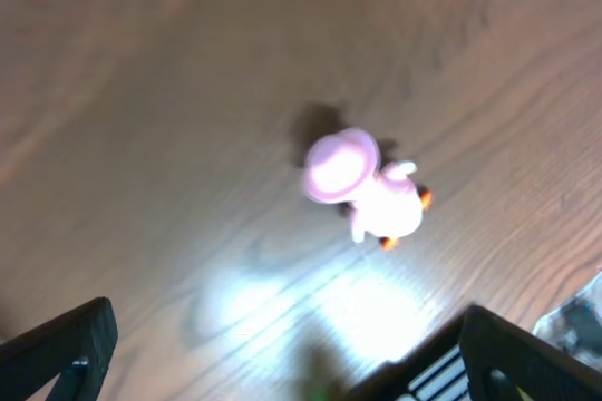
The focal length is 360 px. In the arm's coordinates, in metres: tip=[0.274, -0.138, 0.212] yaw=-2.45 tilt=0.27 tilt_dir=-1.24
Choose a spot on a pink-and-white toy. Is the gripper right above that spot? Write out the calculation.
Pink-and-white toy: pixel (345, 178)
Where the gripper would land: (261, 193)
Offset right in the picture ≈ 0.060 m
Offset up in the picture ≈ 0.019 m
Picture right, in the arm's axes = (cos(yaw), sin(yaw)) = (cos(-2.45), sin(-2.45)) = (-0.770, -0.638)
Picture up, in the arm's axes = (-sin(yaw), cos(yaw)) = (0.638, -0.770)
Move = offset right × picture right + offset up × picture up = 0.060 × (-0.770, -0.638) + 0.019 × (0.638, -0.770) = (-0.034, -0.053) m
Target = tip + move = (0.274, -0.138) + (-0.034, -0.053) = (0.240, -0.191) m
Length of the move = √((-0.034)² + (-0.053)²) = 0.063 m
Lined up (within 0.02 m)? 0.063 ≥ 0.02, so no
